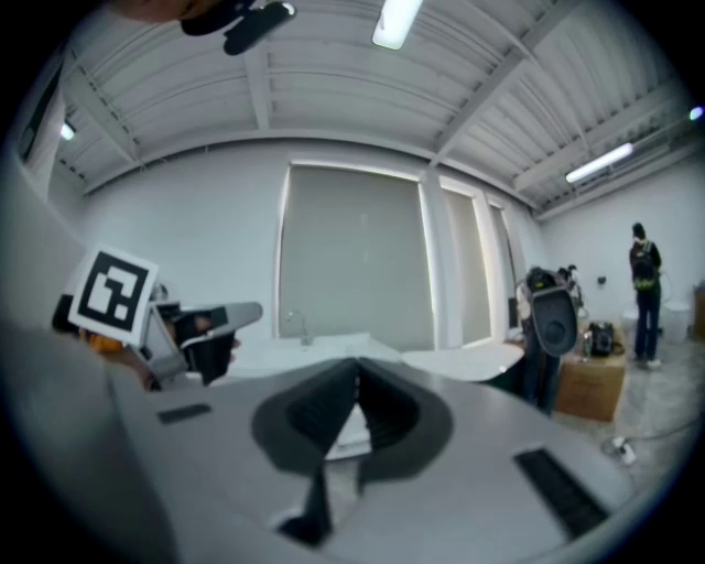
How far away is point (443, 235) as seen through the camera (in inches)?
65.00

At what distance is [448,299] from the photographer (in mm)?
1545

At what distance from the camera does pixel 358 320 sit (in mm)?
1473

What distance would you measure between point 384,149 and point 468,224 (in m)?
1.487

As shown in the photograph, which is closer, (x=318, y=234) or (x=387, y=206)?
(x=318, y=234)

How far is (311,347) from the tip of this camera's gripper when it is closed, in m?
1.111

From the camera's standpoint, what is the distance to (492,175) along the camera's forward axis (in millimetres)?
1823

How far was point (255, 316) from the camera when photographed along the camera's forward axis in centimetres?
18.0

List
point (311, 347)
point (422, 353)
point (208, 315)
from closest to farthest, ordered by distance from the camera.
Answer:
point (208, 315)
point (311, 347)
point (422, 353)

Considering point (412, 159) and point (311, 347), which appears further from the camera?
point (412, 159)

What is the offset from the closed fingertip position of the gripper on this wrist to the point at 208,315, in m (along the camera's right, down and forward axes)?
(-0.142, -0.015, 0.027)

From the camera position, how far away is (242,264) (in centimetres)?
115.0

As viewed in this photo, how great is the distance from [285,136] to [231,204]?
0.858 m

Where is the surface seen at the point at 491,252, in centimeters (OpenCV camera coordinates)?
(187.2, -35.1, 191.4)

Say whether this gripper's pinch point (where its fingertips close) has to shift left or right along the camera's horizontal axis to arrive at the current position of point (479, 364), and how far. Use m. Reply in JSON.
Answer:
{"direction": "right", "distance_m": 0.825}

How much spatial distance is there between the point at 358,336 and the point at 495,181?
2862 millimetres

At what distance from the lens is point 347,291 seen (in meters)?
1.487

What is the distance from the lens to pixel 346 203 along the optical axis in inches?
63.46

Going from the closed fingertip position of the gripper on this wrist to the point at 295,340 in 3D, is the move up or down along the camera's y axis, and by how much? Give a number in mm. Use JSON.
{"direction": "down", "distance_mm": 428}

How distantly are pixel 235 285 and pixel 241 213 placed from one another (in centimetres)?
62.0

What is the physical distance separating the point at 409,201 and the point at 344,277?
119.3 centimetres

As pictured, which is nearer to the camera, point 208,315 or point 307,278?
point 208,315

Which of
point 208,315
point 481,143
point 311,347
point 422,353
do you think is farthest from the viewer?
point 481,143

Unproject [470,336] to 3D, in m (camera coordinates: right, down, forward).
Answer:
(1.407, 0.718, 1.747)

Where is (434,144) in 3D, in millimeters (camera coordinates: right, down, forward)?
(928, -1584, 1551)

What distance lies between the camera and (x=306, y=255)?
4.757 feet

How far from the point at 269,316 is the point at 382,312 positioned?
0.982 m
